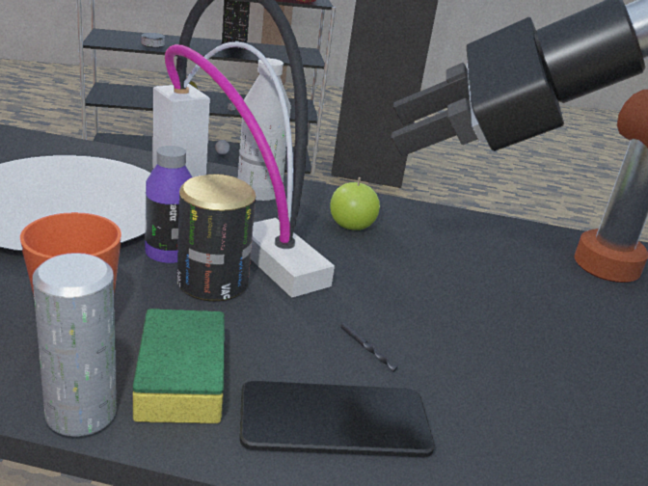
Depth reading at the sponge at [180, 367]?
1. 0.552 m
2. 0.251 m
3. 0.169 m
4. 0.372 m
Answer: 1
Which is closest to the camera between the bottle at [165, 203] and the phone at [334, 419]?
1. the phone
2. the bottle
Answer: 1
What is the direct line distance between pixel [552, 439] and pixel [428, 174]?
1. 5.021 m
2. 2.397 m
Answer: 2
What distance separates pixel [244, 444] from the camera?
1. 0.532 m
2. 1.080 m
Answer: 1
What's the range from the camera to pixel [545, 57]?
1. 0.130 m
2. 0.573 m
3. 0.213 m
4. 0.349 m
Answer: 2
